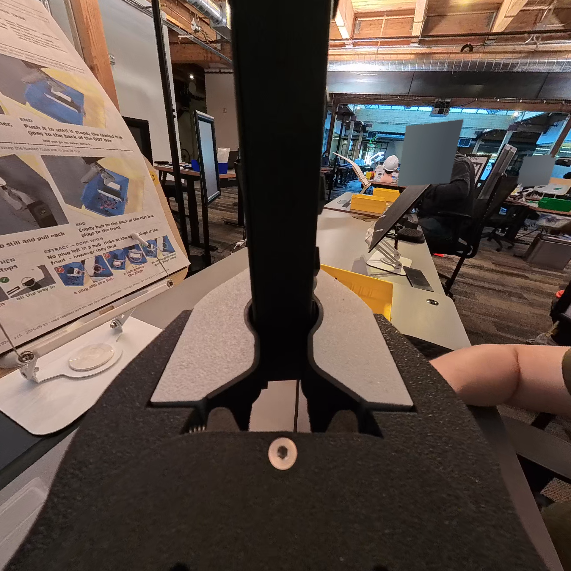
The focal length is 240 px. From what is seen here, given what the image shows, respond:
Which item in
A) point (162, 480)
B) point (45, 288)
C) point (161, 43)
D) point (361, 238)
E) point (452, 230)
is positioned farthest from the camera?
point (452, 230)

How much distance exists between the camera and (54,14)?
294.5 centimetres

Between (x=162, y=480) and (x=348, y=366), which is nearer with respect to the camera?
(x=162, y=480)

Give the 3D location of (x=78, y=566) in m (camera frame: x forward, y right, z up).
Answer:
(0.036, -0.031, -0.042)

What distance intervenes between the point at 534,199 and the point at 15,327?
5836 millimetres

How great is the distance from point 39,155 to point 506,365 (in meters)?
0.72

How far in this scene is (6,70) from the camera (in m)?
0.28

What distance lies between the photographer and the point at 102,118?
35.1cm

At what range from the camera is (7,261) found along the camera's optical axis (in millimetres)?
252

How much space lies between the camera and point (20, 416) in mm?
324

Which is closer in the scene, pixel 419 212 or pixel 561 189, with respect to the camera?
pixel 419 212

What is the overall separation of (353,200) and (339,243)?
932 millimetres

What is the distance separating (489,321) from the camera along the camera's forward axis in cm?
197.3

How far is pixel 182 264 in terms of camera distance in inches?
17.38

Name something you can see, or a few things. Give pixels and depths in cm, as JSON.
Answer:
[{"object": "instruction sheet", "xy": [77, 200], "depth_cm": 31.0}, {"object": "yellow bin", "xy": [367, 290], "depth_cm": 61.2}, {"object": "bare forearm", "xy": [494, 373], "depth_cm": 39.0}, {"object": "long black bar", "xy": [279, 154], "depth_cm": 5.8}]

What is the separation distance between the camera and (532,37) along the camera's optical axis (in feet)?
13.01

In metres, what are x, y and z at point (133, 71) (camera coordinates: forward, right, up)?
(4.113, -2.607, 3.679)

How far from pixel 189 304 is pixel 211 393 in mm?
575
